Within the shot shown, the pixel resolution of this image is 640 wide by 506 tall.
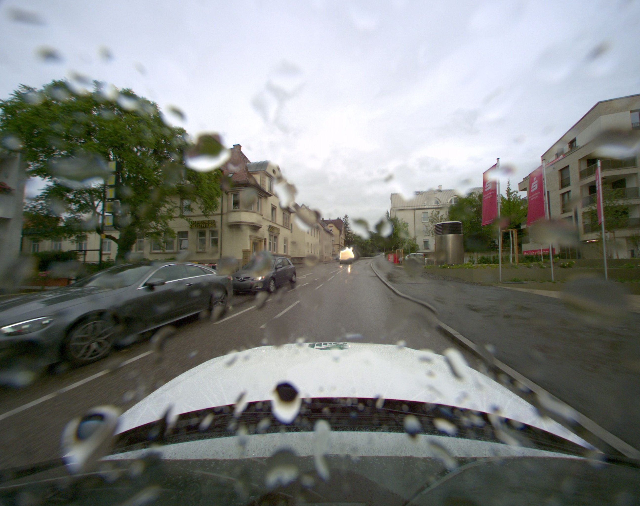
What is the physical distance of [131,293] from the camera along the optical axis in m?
4.10

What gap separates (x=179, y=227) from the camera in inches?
937

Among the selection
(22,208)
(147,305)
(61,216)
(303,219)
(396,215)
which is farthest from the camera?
(396,215)

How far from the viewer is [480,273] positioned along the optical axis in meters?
12.2

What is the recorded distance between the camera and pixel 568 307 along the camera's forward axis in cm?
649

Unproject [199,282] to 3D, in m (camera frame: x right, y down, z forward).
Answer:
(-2.97, 0.73, 5.71)

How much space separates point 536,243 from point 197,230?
42.9 meters

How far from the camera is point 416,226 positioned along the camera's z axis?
48893mm

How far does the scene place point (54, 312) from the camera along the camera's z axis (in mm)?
3190

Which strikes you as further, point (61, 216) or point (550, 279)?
point (61, 216)

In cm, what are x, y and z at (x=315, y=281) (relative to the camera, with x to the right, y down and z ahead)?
(-51, 163, 1329)

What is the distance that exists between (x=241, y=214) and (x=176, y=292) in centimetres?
1785

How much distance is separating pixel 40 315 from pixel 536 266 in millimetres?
18049

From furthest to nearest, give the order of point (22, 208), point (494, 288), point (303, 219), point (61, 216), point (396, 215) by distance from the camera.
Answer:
point (396, 215) → point (303, 219) → point (61, 216) → point (22, 208) → point (494, 288)

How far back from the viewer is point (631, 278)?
11.9 m

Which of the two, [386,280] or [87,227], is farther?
[87,227]

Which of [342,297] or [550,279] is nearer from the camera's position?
[342,297]

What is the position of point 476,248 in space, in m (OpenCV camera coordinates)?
(26.87, -0.50, 42.34)

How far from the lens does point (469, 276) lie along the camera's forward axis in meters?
12.6

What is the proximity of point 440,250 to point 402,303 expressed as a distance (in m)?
10.9

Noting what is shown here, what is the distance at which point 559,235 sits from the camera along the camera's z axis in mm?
28813

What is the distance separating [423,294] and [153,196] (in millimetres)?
15056

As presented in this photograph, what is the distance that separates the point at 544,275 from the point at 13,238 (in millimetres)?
26630
